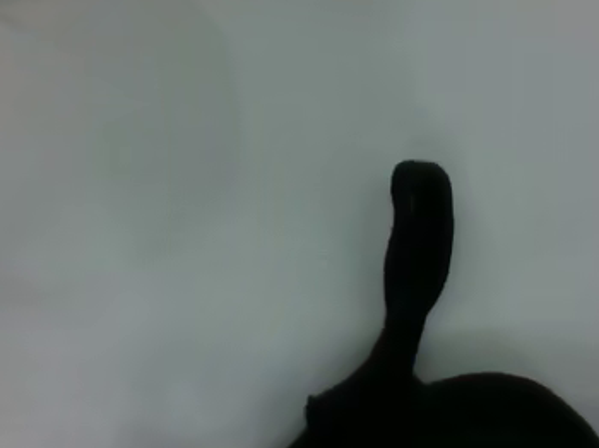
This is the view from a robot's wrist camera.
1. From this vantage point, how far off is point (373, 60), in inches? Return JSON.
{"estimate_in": 7.7}
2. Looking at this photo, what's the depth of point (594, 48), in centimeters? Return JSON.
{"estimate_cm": 21.2}
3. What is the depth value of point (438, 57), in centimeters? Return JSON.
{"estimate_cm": 20.0}
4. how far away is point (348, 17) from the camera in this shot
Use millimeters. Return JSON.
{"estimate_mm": 197}
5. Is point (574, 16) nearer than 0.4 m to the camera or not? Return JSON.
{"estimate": true}
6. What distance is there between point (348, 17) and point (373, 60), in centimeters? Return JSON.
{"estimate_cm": 1.0}
